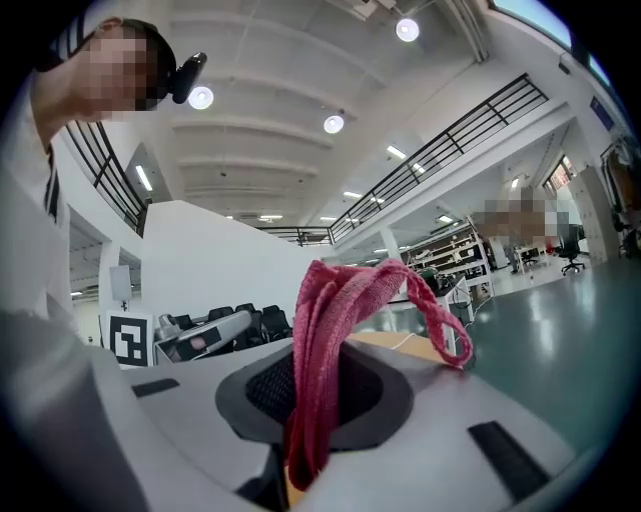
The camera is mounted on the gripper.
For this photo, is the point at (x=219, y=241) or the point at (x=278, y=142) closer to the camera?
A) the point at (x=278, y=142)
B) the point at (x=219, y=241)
B) the point at (x=219, y=241)
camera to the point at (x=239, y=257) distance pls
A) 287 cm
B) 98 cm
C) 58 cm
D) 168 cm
A) 287 cm
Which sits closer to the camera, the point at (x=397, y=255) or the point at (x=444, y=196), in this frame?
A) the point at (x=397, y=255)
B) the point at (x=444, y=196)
B) the point at (x=444, y=196)
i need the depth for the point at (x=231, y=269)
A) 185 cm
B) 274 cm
B) 274 cm
